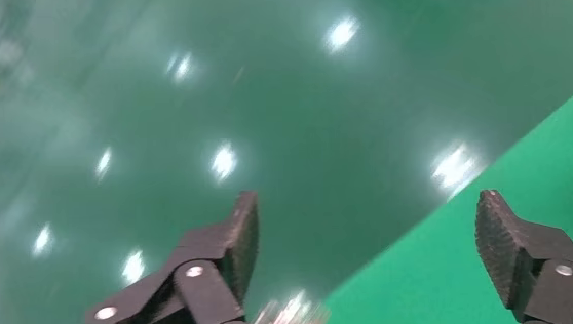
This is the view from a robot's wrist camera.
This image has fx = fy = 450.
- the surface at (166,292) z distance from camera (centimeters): 11.5
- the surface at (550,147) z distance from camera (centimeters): 29.3
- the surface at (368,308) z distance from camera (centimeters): 36.2
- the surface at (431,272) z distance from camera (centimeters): 33.1
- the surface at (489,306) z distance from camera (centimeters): 29.5
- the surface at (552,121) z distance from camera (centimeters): 29.7
